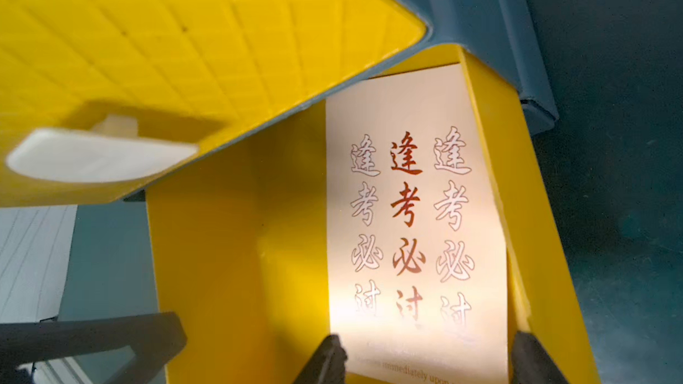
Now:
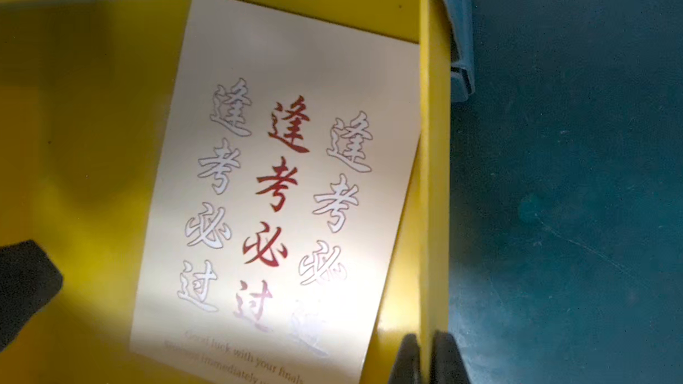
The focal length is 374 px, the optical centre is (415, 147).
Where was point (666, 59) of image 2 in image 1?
out of view
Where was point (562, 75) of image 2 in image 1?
[639, 88]
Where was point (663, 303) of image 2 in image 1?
out of view
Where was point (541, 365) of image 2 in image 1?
out of view
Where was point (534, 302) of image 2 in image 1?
[655, 322]
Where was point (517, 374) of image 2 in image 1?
out of view
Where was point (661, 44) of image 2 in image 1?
out of view
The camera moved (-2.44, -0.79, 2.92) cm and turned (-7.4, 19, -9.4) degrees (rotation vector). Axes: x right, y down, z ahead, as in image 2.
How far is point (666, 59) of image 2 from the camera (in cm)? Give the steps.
Match in image 1: out of view, so can't triangulate
Depth by eye ≈ 19.8 cm
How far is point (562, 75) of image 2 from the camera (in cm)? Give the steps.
Match in image 1: (639, 88)
Lens distortion: small
Without the rotation = (639, 88) rotated by (7.4, -19, 9.4) degrees = (506, 72)
Shift in x = 506 - 562 = -56 px
Pixels from centre = 506 - 415 = 91 px
Depth = (focal length · move right - pixels from centre · move ahead) / shift = (374 · (-2.44) - 91 · 2.92) / (-56) = (-912.56 - 265.72) / (-56) = -1178.28 / (-56) = 21.0 cm
